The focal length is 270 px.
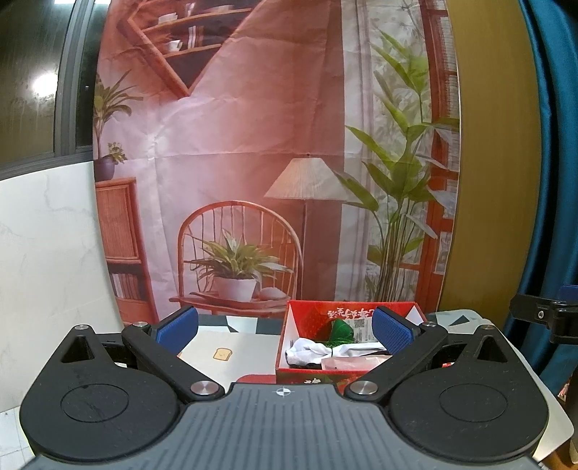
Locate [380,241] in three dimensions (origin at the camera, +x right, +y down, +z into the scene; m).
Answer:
(0.296, -0.006, 0.796)

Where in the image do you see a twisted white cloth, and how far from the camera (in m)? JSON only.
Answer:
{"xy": [311, 350], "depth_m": 0.480}

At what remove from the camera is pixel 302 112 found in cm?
68.9

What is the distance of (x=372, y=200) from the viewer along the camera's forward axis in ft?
2.490

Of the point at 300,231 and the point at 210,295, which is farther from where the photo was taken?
the point at 210,295

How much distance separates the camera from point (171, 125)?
0.714 meters

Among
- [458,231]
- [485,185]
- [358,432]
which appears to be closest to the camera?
[358,432]

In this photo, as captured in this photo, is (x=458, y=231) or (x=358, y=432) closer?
(x=358, y=432)

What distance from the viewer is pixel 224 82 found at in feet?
2.194

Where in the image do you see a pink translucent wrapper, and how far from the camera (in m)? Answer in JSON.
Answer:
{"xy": [343, 363], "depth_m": 0.402}

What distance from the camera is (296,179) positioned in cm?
75.1

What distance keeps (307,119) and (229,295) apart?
0.601 metres

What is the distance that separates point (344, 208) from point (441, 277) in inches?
16.76

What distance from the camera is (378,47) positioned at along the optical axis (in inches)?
23.93

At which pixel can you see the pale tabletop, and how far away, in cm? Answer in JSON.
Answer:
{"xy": [249, 347], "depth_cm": 62.8}

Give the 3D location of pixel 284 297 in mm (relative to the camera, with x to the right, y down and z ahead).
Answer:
(3, 176, 880)

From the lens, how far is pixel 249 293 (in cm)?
87.4

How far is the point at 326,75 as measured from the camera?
650 mm

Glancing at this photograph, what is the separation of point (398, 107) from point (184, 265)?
834 millimetres

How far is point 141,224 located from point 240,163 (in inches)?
15.48
